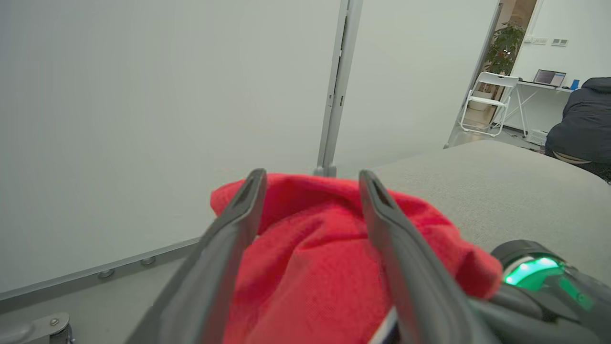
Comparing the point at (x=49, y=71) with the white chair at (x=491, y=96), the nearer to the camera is the point at (x=49, y=71).
